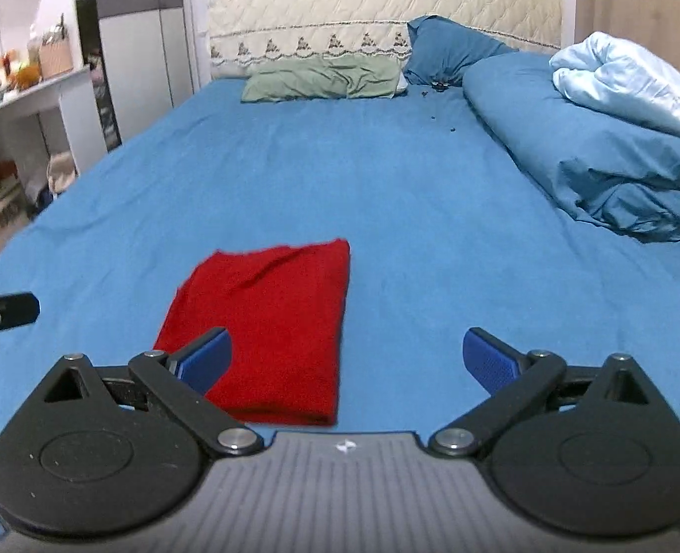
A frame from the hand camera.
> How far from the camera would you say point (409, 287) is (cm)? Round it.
53 cm
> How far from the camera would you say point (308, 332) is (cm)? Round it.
45 cm
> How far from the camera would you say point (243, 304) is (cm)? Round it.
49 cm
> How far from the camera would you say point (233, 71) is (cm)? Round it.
156 cm
